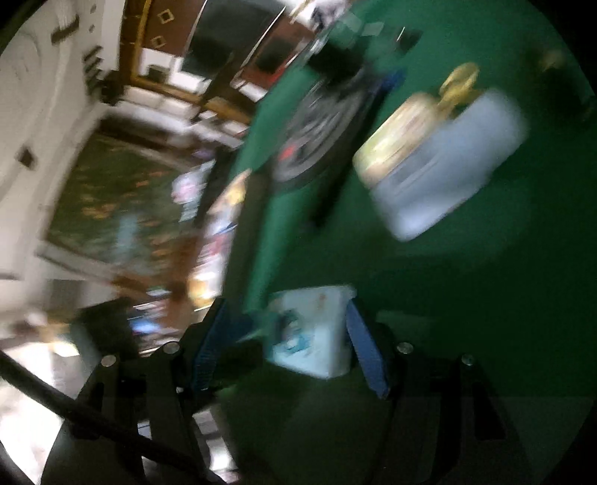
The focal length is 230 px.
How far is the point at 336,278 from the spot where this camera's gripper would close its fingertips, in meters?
0.04

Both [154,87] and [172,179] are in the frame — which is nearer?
[154,87]

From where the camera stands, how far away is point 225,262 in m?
0.29

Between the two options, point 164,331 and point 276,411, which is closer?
point 276,411

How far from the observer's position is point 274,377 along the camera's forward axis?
17.4 cm

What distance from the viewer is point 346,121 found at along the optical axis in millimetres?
200

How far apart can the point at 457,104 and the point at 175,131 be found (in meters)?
3.67

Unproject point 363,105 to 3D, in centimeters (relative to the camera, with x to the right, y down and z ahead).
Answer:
(7.2, -13.5, 18.2)

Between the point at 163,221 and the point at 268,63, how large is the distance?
228.1cm

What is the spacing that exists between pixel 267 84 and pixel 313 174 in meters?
2.47

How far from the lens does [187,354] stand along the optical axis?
0.236 feet

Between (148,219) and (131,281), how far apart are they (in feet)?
2.72

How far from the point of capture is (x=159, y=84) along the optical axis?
1.98m

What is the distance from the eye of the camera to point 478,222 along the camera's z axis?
0.08 meters

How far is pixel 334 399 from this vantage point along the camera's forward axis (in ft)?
0.38

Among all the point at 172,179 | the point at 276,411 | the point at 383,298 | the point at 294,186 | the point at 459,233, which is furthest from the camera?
the point at 172,179

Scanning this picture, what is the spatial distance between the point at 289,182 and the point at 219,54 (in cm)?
232.1

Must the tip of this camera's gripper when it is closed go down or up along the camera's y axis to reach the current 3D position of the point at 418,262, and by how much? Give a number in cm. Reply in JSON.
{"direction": "up", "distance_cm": 2.9}

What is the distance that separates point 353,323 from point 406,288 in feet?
0.11

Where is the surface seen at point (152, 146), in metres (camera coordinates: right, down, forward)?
(-1.953, -1.446, 2.692)

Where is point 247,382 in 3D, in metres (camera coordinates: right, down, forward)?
(-0.042, 0.142, 0.208)

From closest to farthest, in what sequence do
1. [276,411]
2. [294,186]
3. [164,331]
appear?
[276,411]
[294,186]
[164,331]

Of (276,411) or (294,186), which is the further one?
(294,186)

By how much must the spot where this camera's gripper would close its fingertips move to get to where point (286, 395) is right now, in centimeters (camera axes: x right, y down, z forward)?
(-0.2, 8.0, 2.4)

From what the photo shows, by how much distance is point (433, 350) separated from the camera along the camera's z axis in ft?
0.27

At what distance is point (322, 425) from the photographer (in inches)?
4.48

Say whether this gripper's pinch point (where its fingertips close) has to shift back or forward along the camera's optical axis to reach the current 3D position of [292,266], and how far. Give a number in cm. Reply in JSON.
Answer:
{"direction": "forward", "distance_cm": 7.7}
